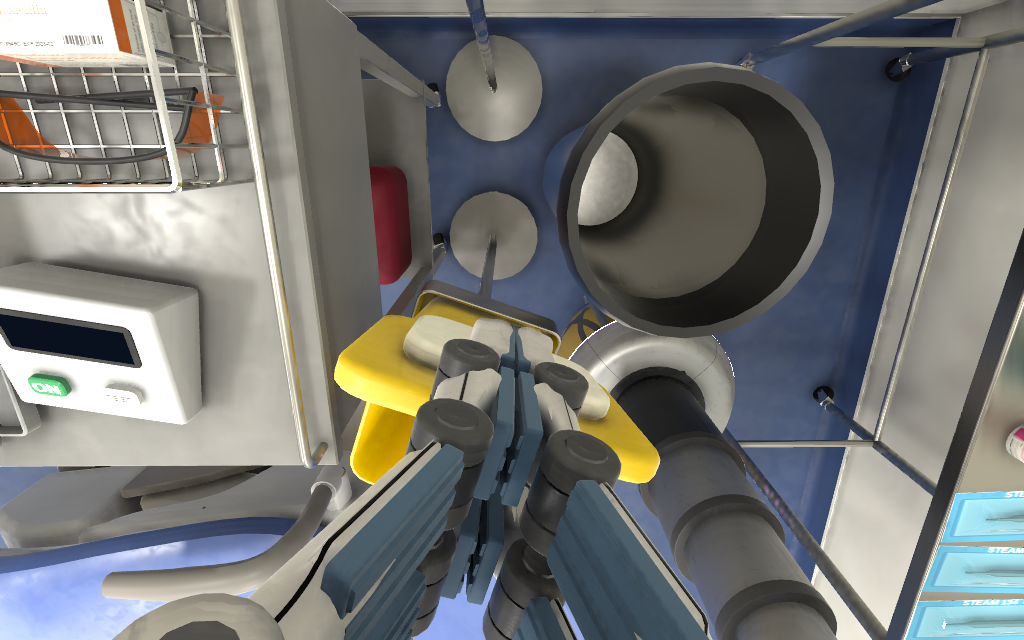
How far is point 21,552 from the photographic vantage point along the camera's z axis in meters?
0.949

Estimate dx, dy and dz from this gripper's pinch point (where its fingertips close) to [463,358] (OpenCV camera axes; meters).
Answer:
(-0.006, -0.019, -0.028)

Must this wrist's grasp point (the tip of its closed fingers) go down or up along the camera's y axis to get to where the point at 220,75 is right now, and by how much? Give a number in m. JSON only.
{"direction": "up", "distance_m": 0.187}

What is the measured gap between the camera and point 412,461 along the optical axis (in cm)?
7.7

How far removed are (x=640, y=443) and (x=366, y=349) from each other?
13.7 cm

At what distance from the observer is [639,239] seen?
0.998 meters

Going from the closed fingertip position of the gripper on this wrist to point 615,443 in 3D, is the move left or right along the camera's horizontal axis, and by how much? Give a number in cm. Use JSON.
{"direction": "right", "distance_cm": 5.2}

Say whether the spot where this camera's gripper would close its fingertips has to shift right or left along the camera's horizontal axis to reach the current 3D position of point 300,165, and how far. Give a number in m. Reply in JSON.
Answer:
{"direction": "left", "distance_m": 0.142}

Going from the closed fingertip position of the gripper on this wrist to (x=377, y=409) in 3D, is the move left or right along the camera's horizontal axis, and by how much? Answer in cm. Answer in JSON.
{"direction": "left", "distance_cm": 10.5}

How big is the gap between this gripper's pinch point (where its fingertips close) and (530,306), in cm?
116.4

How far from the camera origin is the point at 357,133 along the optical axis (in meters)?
0.491

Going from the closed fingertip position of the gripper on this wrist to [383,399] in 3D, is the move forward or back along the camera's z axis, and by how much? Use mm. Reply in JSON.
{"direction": "forward", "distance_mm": 57}

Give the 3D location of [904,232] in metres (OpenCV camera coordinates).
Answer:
(0.918, -0.205, 1.148)

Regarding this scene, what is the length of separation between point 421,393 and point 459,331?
80 mm

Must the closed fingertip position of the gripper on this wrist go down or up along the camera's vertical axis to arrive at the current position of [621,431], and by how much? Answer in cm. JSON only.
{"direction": "down", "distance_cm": 2.7}

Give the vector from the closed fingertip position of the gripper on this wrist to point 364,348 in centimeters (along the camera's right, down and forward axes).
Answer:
(-6.3, -1.5, 8.1)

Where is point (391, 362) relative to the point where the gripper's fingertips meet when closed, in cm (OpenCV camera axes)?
(-4.9, -0.9, 7.5)

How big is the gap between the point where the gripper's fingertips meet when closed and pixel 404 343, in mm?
108

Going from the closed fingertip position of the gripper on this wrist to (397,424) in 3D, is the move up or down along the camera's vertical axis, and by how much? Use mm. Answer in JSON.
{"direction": "down", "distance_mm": 68}
